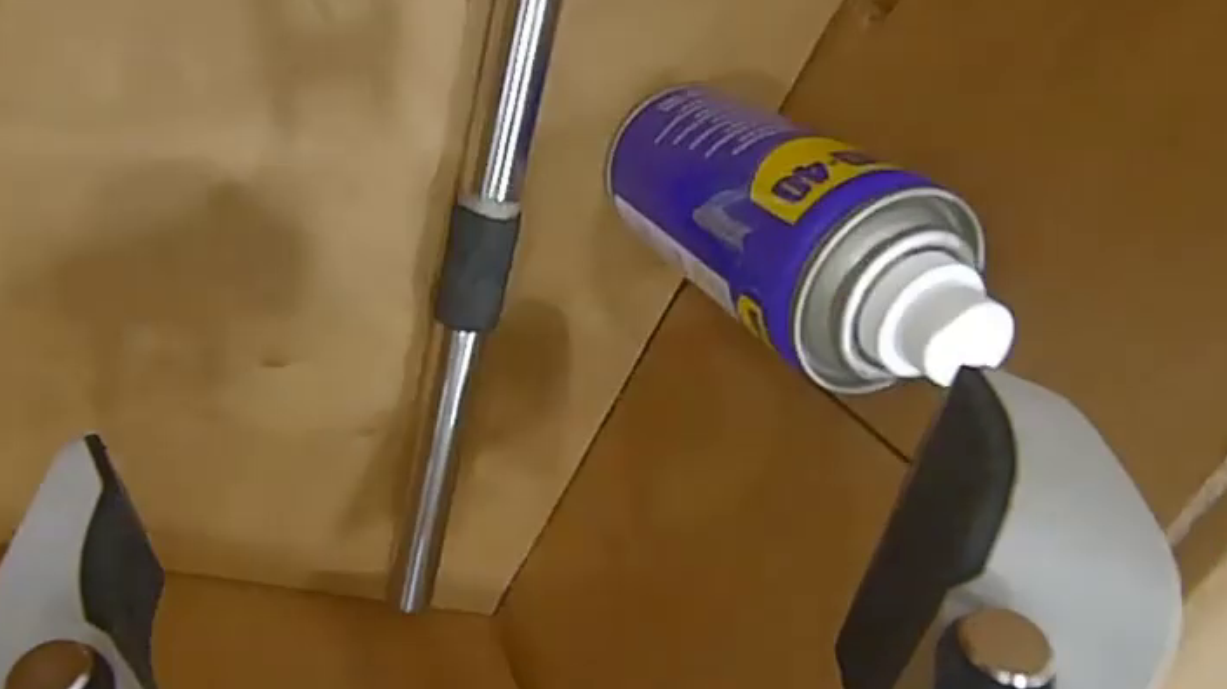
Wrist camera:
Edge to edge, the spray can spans 4.4 centimetres.
